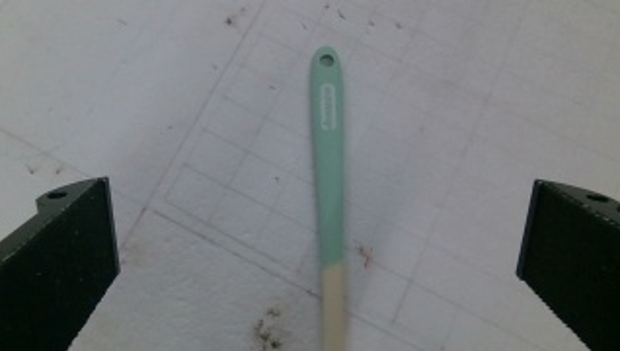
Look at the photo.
Would pixel x=201, y=277 be more than 470 millimeters from the camera in this shot? Reply YES or NO.
Answer: NO
depth from camera for pixel x=363, y=158
Use a full sentence.
Answer: The distance from the camera to pixel x=363, y=158 is 210 millimeters.
Is pixel x=324, y=104 nearer the camera than pixel x=59, y=275 is? Reply YES or NO.
Answer: NO
